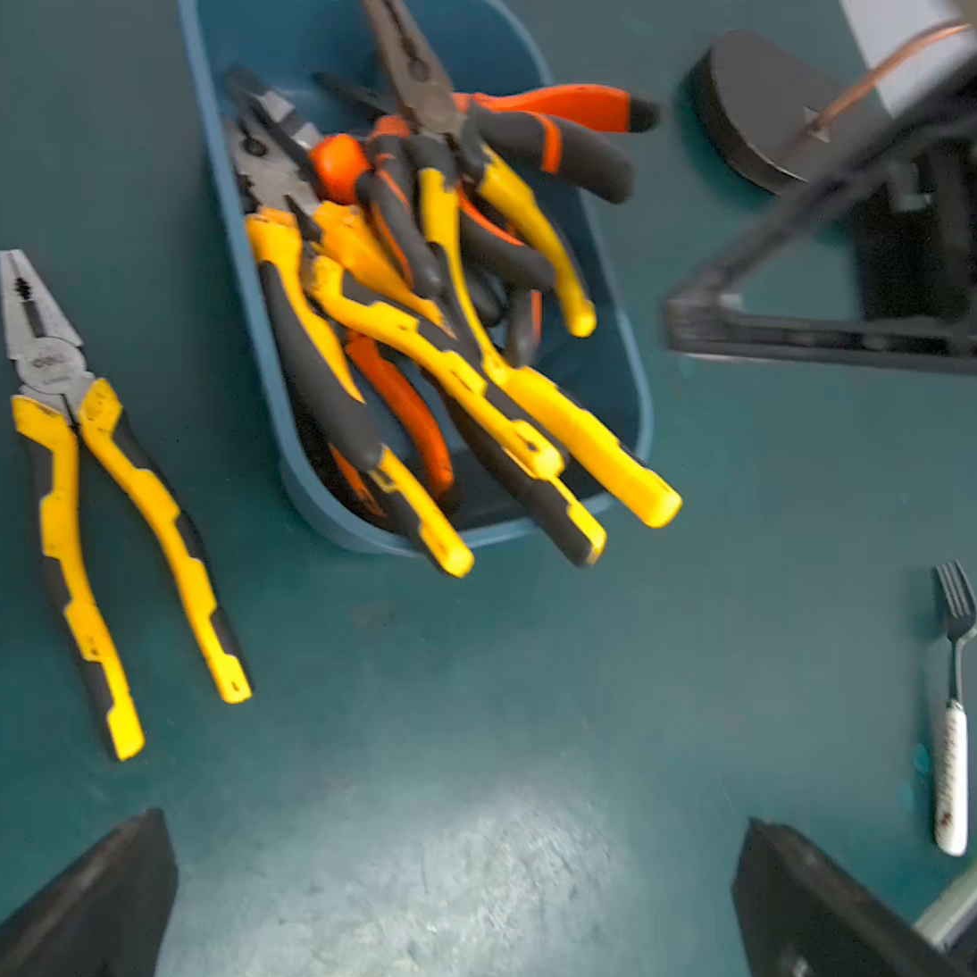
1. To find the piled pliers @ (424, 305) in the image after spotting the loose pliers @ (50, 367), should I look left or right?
Right.
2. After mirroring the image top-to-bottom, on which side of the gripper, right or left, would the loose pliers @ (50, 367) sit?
Left.
